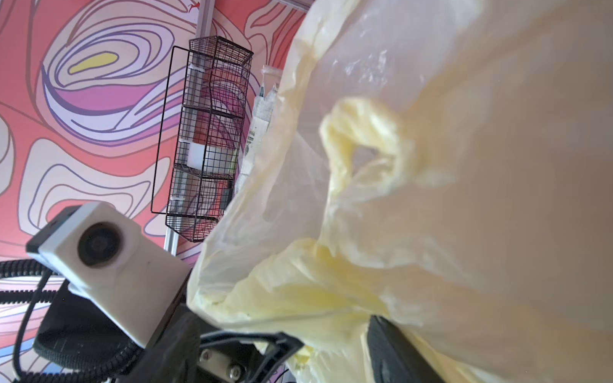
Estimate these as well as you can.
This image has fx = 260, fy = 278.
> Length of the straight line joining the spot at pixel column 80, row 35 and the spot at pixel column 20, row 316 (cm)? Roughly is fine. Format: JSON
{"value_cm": 61}
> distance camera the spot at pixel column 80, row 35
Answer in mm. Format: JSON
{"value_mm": 486}
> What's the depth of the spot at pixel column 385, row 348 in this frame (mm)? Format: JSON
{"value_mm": 82}
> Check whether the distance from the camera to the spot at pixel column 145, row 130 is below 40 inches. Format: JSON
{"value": true}
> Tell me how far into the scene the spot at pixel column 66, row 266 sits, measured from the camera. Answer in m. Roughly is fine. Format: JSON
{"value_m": 0.11}
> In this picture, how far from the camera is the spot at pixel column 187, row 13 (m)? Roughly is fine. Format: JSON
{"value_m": 0.55}
